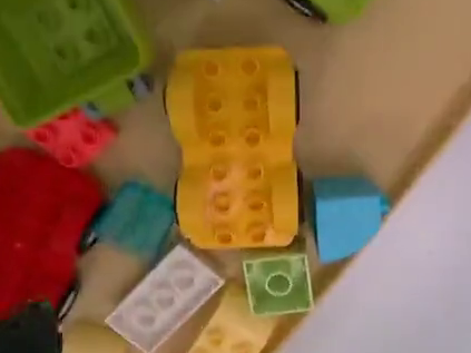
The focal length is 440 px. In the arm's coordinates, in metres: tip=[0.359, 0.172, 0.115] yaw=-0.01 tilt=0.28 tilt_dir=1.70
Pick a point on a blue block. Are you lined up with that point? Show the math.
Blue block: at (351, 206)
Going straight down, the gripper lands at: (278, 194)
Error right in the image: about 0.034 m
Error up in the image: about -0.006 m
Image right, in the arm's axes = (cos(yaw), sin(yaw)) = (cos(-0.01), sin(-0.01)) = (1.000, -0.010)
Image up, in the arm's axes = (-sin(yaw), cos(yaw)) = (0.010, 1.000)
Move = error right * image right + error up * image up = 0.034 * (1.000, -0.010) + (-0.006) * (0.010, 1.000) = (0.034, -0.006) m
New position = tip + move = (0.359, 0.172) + (0.034, -0.006) = (0.393, 0.166) m
Distance to move = sqrt(0.034^2 + (-0.006)^2) = 0.035 m
Lined up (within 0.02 m)? 0.035 >= 0.02, so no
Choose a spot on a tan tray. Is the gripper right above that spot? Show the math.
Tan tray: at (390, 80)
Going straight down, the gripper lands at: (278, 194)
Error right in the image: about 0.055 m
Error up in the image: about 0.052 m
Image right, in the arm's axes = (cos(yaw), sin(yaw)) = (cos(-0.01), sin(-0.01)) = (1.000, -0.010)
Image up, in the arm's axes = (-sin(yaw), cos(yaw)) = (0.010, 1.000)
Move = error right * image right + error up * image up = 0.055 * (1.000, -0.010) + 0.052 * (0.010, 1.000) = (0.056, 0.051) m
New position = tip + move = (0.359, 0.172) + (0.056, 0.051) = (0.415, 0.223) m
Distance to move = sqrt(0.056^2 + 0.051^2) = 0.076 m
Lined up (within 0.02 m)? 0.076 >= 0.02, so no
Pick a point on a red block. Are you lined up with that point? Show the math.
Red block: at (31, 206)
Going straight down, the gripper lands at: (278, 194)
Error right in the image: about -0.125 m
Error up in the image: about -0.008 m
Image right, in the arm's axes = (cos(yaw), sin(yaw)) = (cos(-0.01), sin(-0.01)) = (1.000, -0.010)
Image up, in the arm's axes = (-sin(yaw), cos(yaw)) = (0.010, 1.000)
Move = error right * image right + error up * image up = -0.125 * (1.000, -0.010) + (-0.008) * (0.010, 1.000) = (-0.125, -0.007) m
New position = tip + move = (0.359, 0.172) + (-0.125, -0.007) = (0.234, 0.165) m
Distance to move = sqrt((-0.125)^2 + (-0.007)^2) = 0.125 m
Lined up (within 0.02 m)? 0.125 >= 0.02, so no
